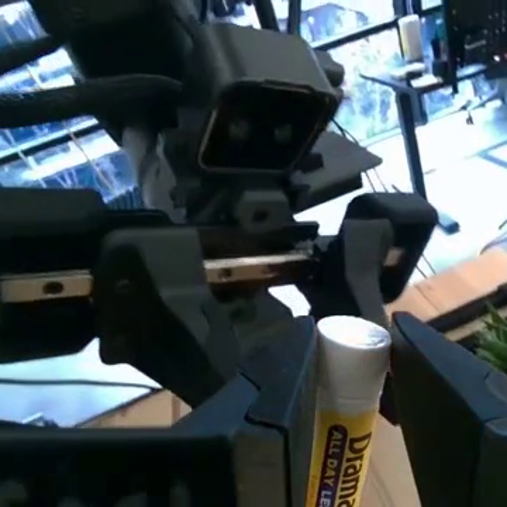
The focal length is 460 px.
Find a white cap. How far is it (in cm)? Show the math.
Pixel: (355, 340)
Edges: (348, 400), (355, 317)
Span in pixels = sqrt((355 - 348)^2 + (400 - 317)^2) = 83 px
Actual span: about 2.0 cm
Distance from the camera = focal length * actual span / span in pixels = 460 * 2.0 / 83 = 11.1 cm
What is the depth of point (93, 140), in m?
3.101
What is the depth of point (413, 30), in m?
2.412
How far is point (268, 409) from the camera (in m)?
0.062
